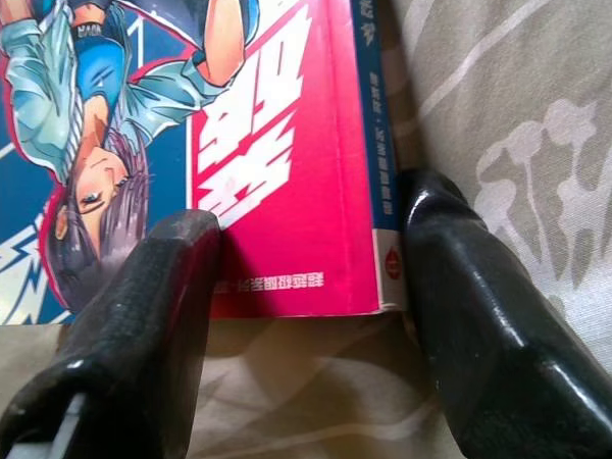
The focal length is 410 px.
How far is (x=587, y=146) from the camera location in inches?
3.13

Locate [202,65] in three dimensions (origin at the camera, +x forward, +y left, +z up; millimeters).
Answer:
(115, 30, 47)

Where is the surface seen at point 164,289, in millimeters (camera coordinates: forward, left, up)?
(61, 21, -9)

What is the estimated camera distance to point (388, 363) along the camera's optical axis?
9.2 cm

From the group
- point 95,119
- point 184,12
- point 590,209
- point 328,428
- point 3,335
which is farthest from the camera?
point 3,335

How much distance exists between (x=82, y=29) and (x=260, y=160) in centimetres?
10.2

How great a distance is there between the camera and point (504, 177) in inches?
3.38

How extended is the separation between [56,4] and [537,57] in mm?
171

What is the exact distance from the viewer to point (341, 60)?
0.09 meters

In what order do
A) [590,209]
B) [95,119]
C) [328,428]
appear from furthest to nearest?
1. [95,119]
2. [328,428]
3. [590,209]

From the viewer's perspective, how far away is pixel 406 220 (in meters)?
0.09

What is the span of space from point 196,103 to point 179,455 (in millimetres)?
89

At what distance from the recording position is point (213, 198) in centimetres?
10.7

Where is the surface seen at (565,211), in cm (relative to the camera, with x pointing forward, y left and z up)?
(8.0, -5.1, 0.3)

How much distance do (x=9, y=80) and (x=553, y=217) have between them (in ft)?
0.66

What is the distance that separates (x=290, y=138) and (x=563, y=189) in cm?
5.8

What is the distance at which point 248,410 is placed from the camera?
108 millimetres

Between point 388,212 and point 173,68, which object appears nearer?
point 388,212

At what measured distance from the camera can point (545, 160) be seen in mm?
83

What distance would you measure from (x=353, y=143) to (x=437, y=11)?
0.132 feet

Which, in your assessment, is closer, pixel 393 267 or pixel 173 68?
pixel 393 267

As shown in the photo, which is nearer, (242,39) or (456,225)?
(456,225)

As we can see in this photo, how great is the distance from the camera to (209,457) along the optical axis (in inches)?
4.43
